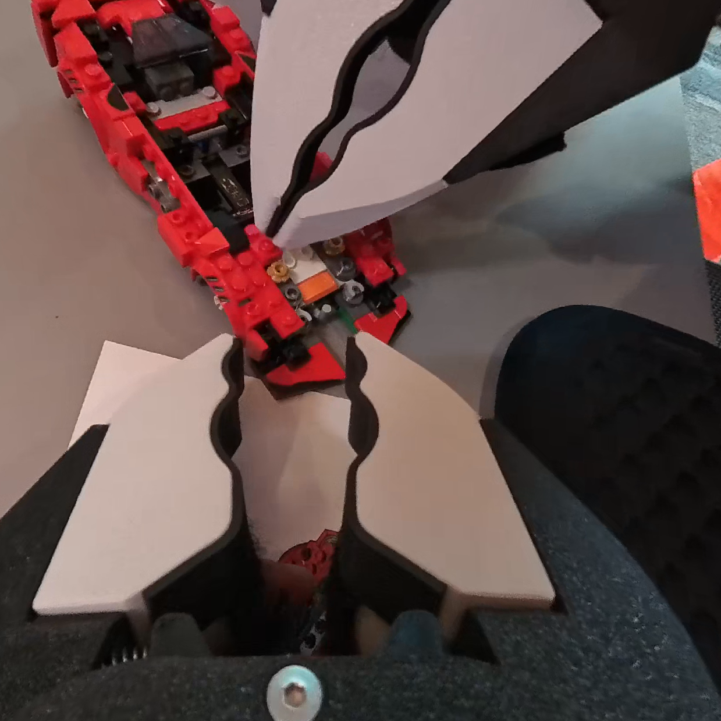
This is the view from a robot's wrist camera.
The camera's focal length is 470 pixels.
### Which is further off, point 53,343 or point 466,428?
point 53,343

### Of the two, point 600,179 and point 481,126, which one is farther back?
point 600,179

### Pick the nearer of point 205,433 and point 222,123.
point 205,433

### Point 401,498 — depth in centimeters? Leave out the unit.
7.8

